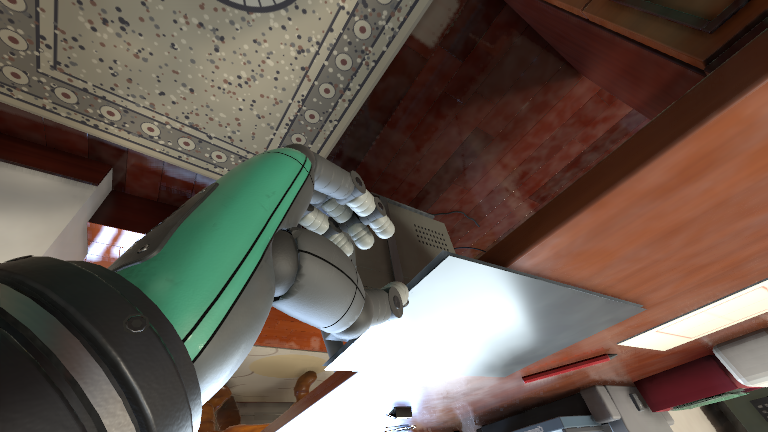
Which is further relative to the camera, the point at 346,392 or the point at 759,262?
the point at 346,392

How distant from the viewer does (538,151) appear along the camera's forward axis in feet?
3.632

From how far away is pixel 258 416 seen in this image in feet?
7.458

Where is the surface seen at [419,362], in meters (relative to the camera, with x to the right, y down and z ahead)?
(0.040, 0.163, 0.335)

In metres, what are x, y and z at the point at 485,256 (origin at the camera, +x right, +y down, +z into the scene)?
(0.081, 0.032, 0.239)

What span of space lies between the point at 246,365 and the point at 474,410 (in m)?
1.579

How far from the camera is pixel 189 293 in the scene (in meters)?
0.069

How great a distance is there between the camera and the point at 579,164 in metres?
1.183

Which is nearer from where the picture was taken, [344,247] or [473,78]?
[344,247]

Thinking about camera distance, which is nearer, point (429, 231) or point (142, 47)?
point (142, 47)

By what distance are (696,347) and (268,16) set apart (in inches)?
41.24

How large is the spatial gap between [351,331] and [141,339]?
0.258ft

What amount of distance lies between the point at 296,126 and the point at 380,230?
2.616ft

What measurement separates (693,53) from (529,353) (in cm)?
34.4

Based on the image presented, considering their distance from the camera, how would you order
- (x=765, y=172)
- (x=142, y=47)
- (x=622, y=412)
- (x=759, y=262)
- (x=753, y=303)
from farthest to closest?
(x=142, y=47), (x=622, y=412), (x=753, y=303), (x=759, y=262), (x=765, y=172)

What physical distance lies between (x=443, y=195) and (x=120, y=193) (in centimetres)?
112.0

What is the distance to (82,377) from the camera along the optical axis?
1.84 inches

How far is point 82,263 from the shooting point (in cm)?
6.4

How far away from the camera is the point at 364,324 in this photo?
12.5 centimetres

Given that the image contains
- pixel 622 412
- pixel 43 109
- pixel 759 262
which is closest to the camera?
pixel 759 262

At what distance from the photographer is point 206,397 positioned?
2.88 inches

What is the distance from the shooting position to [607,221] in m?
0.197

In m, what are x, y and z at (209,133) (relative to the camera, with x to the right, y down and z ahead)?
(-0.510, -0.241, 0.878)
